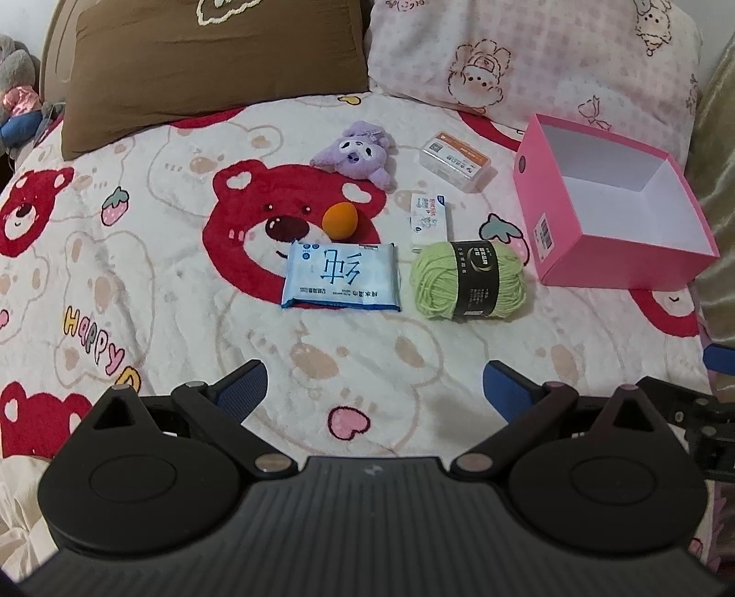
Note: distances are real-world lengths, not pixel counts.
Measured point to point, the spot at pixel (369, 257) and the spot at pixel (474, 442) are 22 centimetres apart.
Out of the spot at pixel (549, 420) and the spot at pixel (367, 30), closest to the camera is the spot at pixel (549, 420).
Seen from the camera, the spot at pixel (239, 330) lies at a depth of 34 centimetres.
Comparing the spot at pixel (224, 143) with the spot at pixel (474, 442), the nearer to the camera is the spot at pixel (474, 442).
